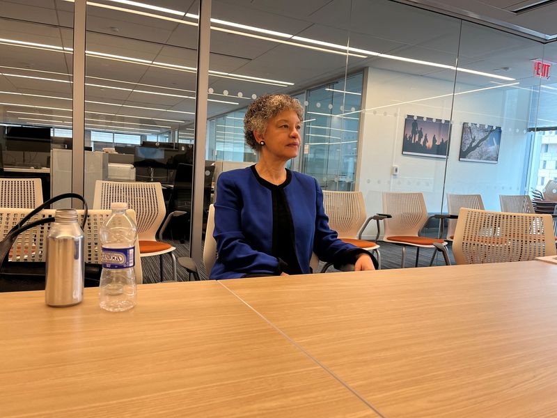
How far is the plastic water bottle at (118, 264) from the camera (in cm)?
98.1
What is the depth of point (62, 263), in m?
0.874
